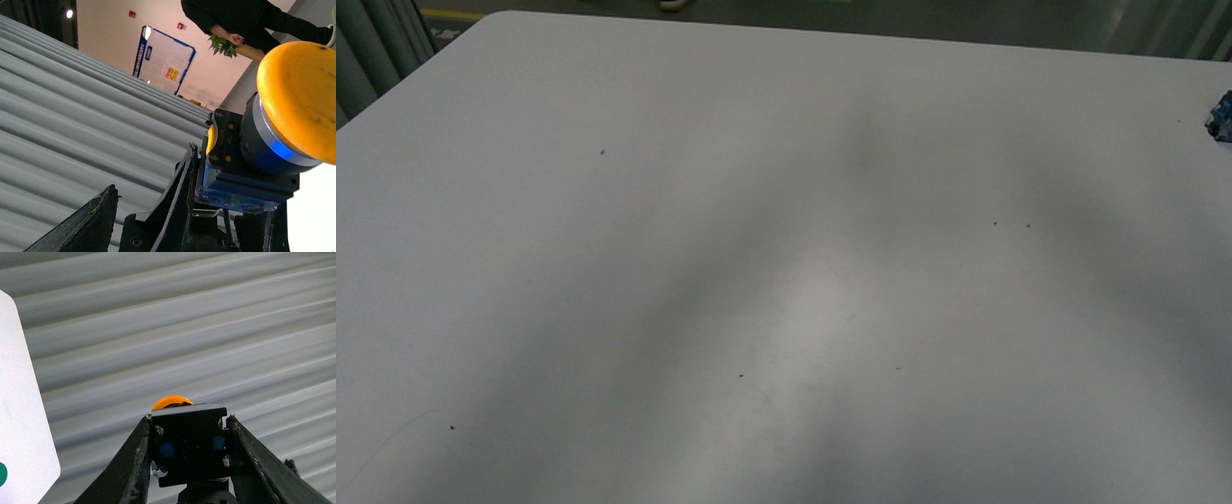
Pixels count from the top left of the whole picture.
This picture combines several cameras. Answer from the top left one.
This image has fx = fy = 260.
(1) How far to the side of the end effector does the yellow button at (320,105) lie? I need it in centimeters. Format: JSON Use signs: + is right.
Solution: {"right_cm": 2.0}
(2) depth from camera for the yellow button at (320,105)
I need it in centimeters. Format: JSON
Solution: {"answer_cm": 6.2}
